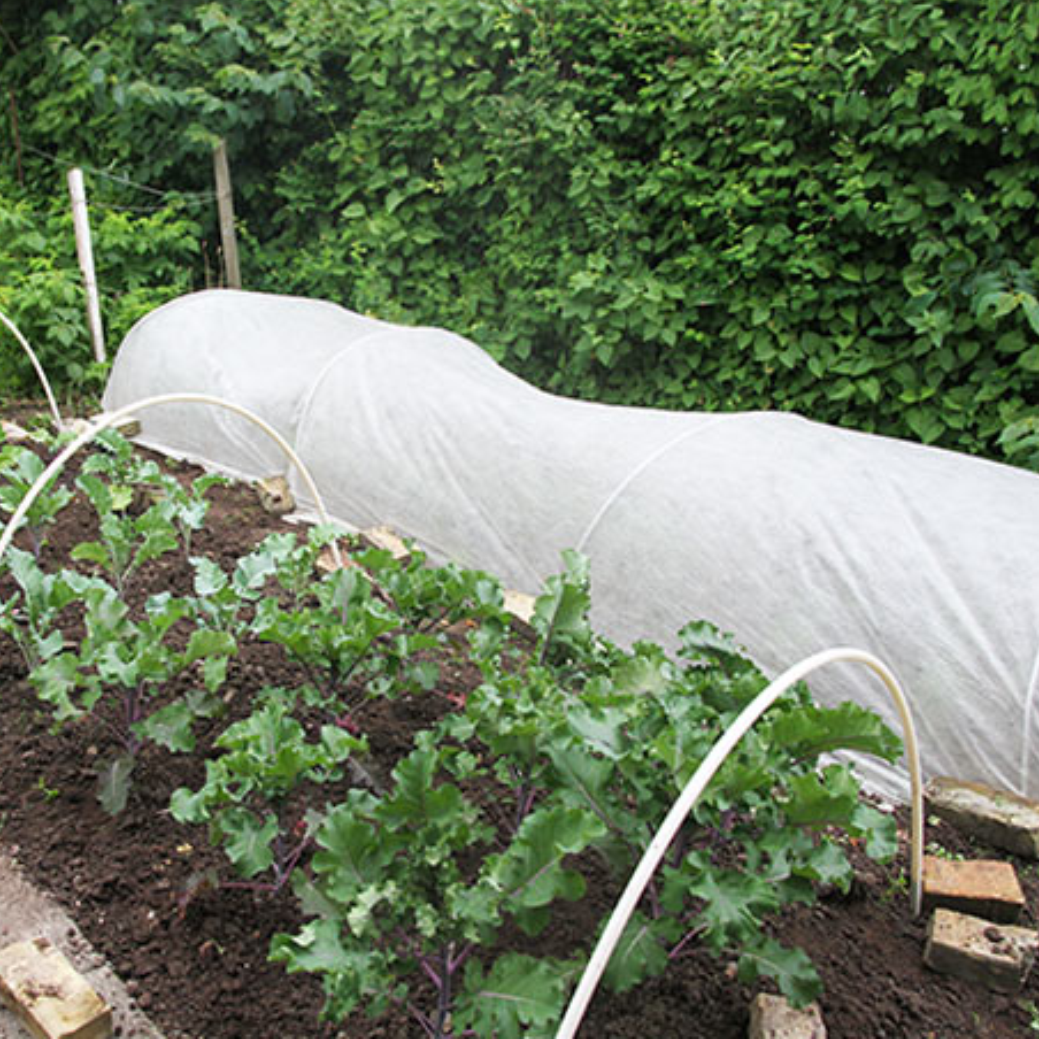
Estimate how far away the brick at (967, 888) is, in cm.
219.5
